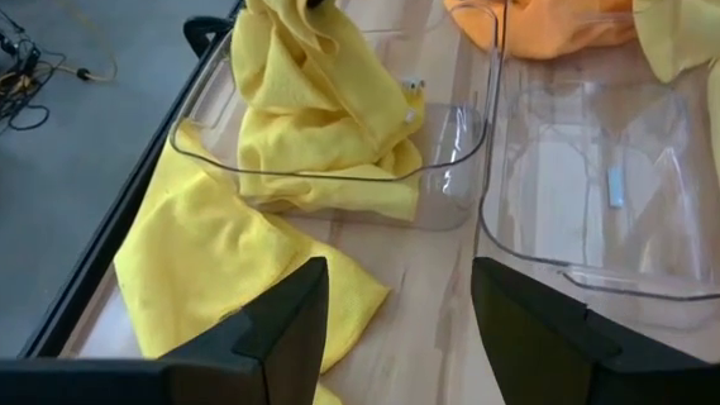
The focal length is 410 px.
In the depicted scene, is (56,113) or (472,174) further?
(56,113)

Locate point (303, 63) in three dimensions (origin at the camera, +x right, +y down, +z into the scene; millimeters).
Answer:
(-43, -105, 311)

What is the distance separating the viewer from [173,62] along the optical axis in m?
2.209

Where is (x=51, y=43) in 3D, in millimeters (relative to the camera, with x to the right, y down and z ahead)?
(-2016, -1037, 2665)

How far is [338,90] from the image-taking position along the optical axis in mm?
316

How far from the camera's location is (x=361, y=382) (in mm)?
301

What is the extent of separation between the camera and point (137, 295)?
0.341m

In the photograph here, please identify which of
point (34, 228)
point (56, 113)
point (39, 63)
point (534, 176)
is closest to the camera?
point (534, 176)

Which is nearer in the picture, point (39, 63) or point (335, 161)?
point (335, 161)

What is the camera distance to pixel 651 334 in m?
0.271

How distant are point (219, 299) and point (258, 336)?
0.316 meters

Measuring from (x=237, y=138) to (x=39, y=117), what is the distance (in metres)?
2.432

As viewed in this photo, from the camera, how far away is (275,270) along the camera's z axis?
0.359 metres

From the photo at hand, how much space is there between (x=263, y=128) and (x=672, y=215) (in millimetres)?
332

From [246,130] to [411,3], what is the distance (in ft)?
1.010

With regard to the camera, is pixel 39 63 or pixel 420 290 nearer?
pixel 420 290

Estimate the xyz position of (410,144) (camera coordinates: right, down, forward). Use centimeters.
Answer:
(4.8, -5.5, 39.2)

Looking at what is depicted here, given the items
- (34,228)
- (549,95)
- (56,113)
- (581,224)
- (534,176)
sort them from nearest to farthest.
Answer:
1. (581,224)
2. (534,176)
3. (549,95)
4. (34,228)
5. (56,113)

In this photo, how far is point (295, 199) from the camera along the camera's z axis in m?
0.367

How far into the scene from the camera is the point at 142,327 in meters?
0.322

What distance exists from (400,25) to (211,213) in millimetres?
320

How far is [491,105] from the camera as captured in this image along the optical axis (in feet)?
1.341

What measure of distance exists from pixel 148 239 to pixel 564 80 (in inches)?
16.95
